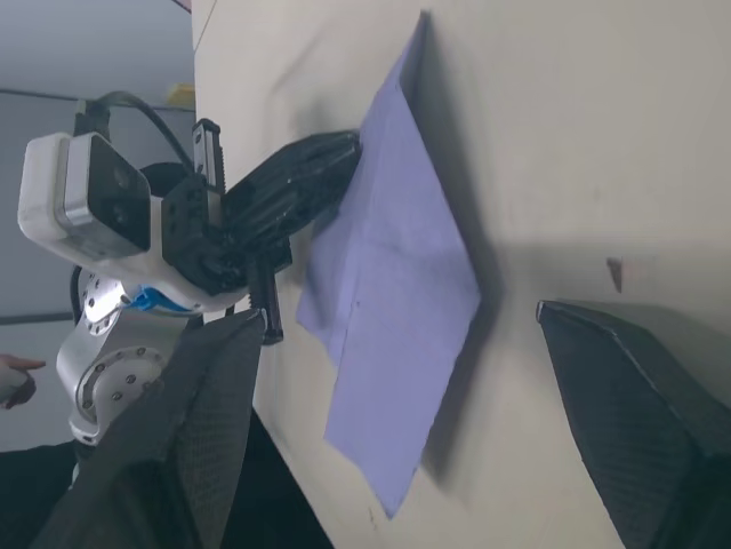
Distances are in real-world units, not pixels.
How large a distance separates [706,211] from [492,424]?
0.07 metres

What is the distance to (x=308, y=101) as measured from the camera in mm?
247

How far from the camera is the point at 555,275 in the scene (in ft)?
0.35

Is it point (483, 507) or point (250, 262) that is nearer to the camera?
point (483, 507)

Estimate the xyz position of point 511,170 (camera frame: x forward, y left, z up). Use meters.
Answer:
(0.116, -0.038, 0.026)

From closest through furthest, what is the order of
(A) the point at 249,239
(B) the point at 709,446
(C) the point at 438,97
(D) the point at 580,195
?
(B) the point at 709,446 < (D) the point at 580,195 < (C) the point at 438,97 < (A) the point at 249,239

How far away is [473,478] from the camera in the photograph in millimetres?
130

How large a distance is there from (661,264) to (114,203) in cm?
19.0

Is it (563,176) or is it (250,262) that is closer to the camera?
(563,176)

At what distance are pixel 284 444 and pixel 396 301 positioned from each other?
0.20 metres

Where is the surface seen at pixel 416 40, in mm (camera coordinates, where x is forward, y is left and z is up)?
(145, -16, 76)

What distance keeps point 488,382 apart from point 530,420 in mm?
15

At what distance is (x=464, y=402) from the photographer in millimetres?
130

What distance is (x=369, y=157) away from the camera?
0.17 metres

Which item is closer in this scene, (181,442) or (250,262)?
(181,442)

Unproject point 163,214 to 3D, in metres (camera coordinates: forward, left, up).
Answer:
(0.214, 0.097, 0.028)

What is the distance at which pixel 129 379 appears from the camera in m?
0.27

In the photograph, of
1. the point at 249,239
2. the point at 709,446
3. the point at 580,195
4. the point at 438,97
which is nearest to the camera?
the point at 709,446

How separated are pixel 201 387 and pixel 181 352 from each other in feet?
0.04

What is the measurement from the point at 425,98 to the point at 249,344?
4.07 inches

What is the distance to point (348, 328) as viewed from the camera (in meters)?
0.18

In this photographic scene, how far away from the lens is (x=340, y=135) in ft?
0.60

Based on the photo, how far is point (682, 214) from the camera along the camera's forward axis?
0.08 metres
